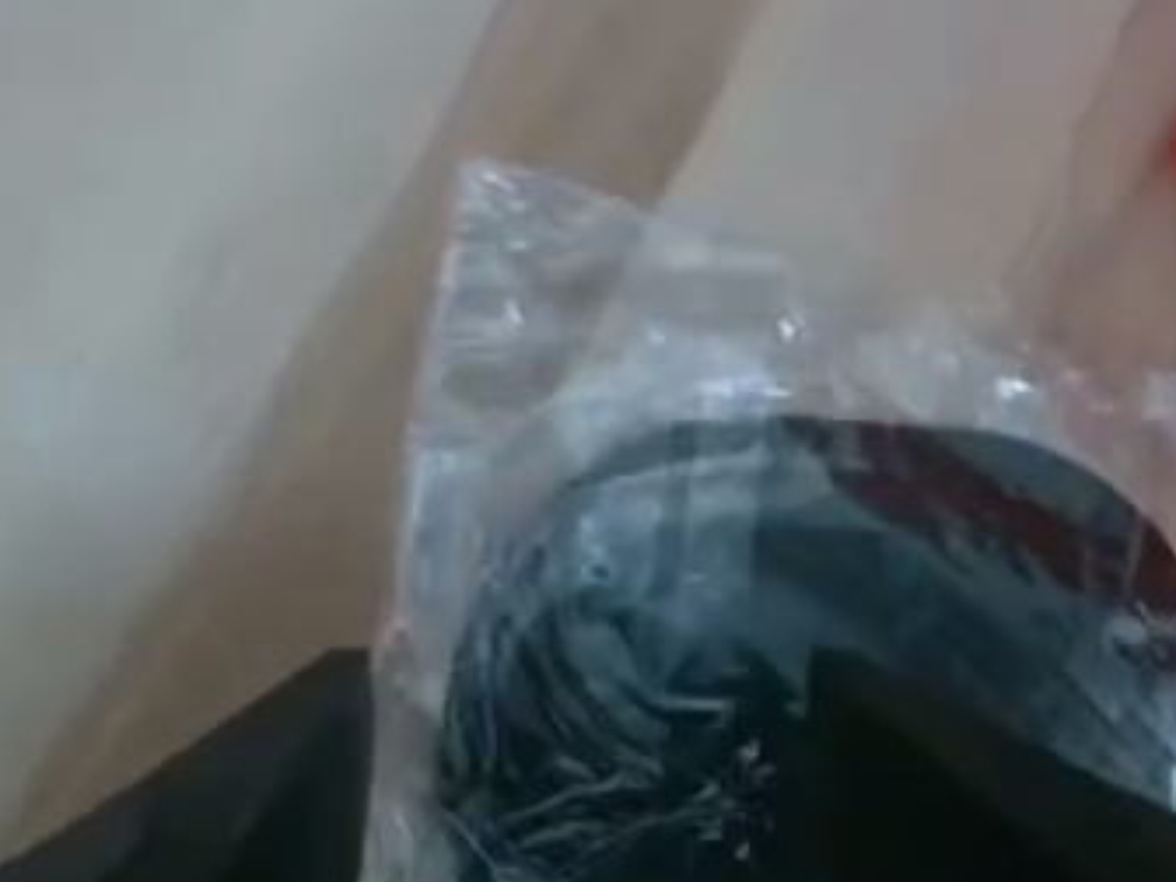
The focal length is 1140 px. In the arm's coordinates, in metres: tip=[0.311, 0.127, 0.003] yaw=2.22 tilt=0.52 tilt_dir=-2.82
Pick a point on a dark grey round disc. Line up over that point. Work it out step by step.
Dark grey round disc: at (743, 596)
Spot straight below the gripper: (575, 694)
Error right in the picture: about 0.018 m
Error up in the picture: about 0.011 m
Picture right, in the arm's axes = (cos(yaw), sin(yaw)) = (cos(2.22), sin(2.22)) = (-0.605, 0.797)
Picture up, in the arm's axes = (-sin(yaw), cos(yaw)) = (-0.797, -0.605)
Move = error right * picture right + error up * picture up = 0.018 * (-0.605, 0.797) + 0.011 * (-0.797, -0.605) = (-0.020, 0.008) m
Goal = tip + move = (0.311, 0.127) + (-0.020, 0.008) = (0.291, 0.135) m
Distance to move = sqrt((-0.020)^2 + 0.008^2) = 0.022 m
Lined up already (within 0.02 m)? 0.022 >= 0.02, so no
